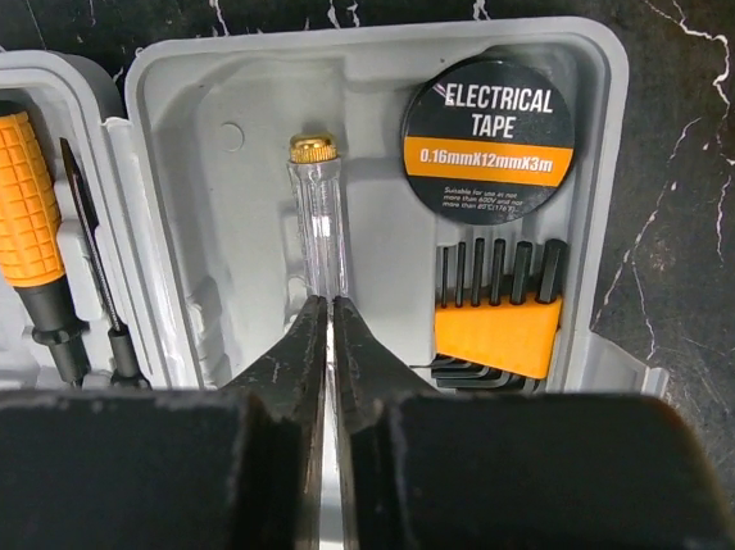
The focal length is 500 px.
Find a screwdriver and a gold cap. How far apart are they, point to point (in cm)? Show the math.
Screwdriver: pixel (0, 158), depth: about 14.1 cm
Gold cap: pixel (308, 146), depth: about 13.4 cm
Gap in the image plane: about 8.8 cm
Depth gap = 14.1 - 13.4 = 0.7 cm
Distance = sqrt(gap in the image plane^2 + depth gap^2) = sqrt(8.8^2 + 0.7^2) = 8.8 cm
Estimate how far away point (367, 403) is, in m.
0.075
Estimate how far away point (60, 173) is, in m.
0.153
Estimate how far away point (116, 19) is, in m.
0.143
